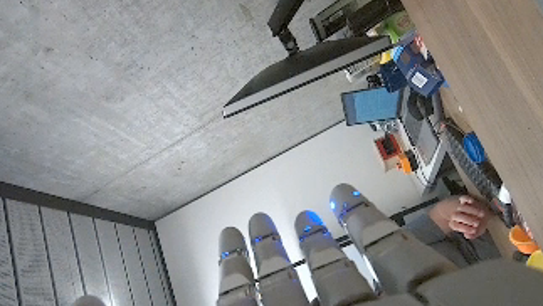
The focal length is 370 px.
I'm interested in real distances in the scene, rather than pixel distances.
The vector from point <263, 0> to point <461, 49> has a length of 3.2 feet.
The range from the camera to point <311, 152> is 8.2 feet.
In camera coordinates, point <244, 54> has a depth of 5.1 feet.
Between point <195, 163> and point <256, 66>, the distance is 2.3 feet.
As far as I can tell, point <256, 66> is 5.4 feet from the camera.
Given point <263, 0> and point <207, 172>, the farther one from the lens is point <207, 172>.
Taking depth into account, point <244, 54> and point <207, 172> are 3.0 feet apart.
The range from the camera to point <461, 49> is 1.7 feet.
